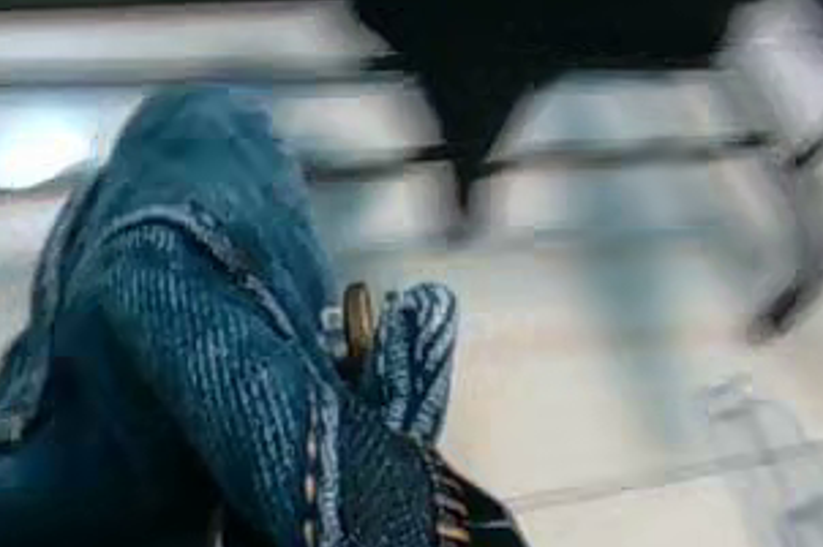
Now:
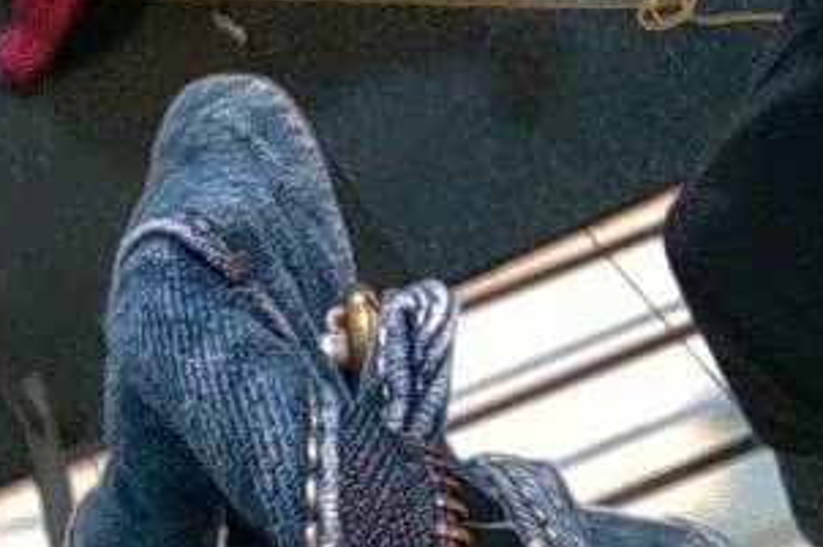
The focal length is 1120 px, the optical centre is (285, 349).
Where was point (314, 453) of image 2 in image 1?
moved
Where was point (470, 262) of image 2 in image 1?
out of view
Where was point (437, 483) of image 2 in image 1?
on the gripper
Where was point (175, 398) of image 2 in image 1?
on the gripper
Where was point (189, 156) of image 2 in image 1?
on the gripper
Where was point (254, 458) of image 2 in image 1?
on the gripper
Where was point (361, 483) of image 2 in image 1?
on the gripper
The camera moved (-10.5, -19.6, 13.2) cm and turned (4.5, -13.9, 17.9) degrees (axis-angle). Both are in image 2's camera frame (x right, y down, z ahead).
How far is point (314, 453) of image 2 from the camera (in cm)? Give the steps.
In image 1: it moved, so can't triangulate
Depth by eye ~ 8.5 cm
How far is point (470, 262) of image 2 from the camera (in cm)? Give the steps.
In image 1: out of view, so can't triangulate
Depth by eye ~ 111.0 cm
